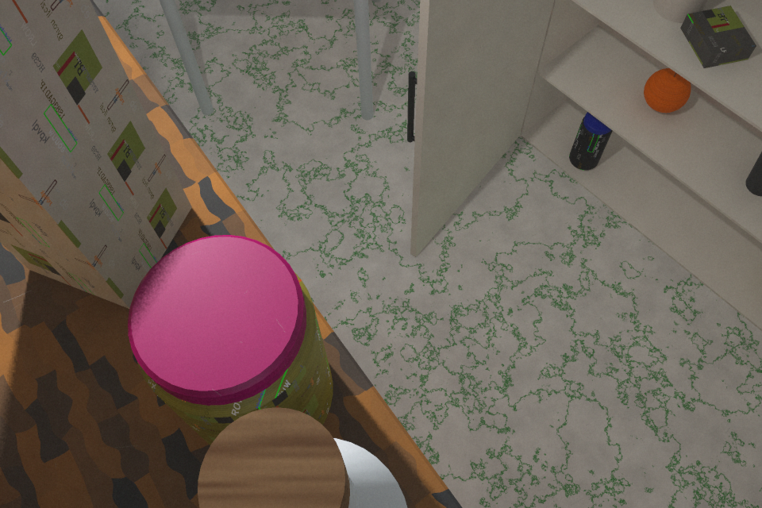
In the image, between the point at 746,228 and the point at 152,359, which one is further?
the point at 746,228

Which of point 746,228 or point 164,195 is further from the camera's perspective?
point 746,228

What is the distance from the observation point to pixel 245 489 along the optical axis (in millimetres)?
143

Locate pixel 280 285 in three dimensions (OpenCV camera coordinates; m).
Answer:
(-0.041, 0.013, 0.288)

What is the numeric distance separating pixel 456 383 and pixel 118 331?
1.021 m

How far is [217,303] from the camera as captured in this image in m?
0.285

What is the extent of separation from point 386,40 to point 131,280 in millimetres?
1483

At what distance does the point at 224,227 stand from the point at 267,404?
17.7 cm

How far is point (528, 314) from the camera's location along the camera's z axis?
1426 mm

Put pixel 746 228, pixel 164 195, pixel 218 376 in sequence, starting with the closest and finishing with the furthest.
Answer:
1. pixel 218 376
2. pixel 164 195
3. pixel 746 228

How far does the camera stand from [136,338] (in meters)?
0.278

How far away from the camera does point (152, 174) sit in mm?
387

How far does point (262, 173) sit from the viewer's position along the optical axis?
1595 mm

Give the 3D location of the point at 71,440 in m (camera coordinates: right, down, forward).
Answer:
(-0.166, 0.100, 0.379)

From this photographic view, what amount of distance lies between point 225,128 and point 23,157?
1405 millimetres

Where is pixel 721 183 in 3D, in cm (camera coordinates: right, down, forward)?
(62.6, -12.9, 130.4)

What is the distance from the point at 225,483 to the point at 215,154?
5.062ft

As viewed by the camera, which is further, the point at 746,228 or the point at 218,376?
the point at 746,228

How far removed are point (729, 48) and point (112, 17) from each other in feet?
4.778

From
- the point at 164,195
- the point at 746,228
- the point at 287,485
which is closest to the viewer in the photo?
the point at 287,485

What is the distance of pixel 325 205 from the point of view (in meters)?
1.554

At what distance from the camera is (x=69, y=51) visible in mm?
295

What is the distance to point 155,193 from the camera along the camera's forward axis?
0.397 meters
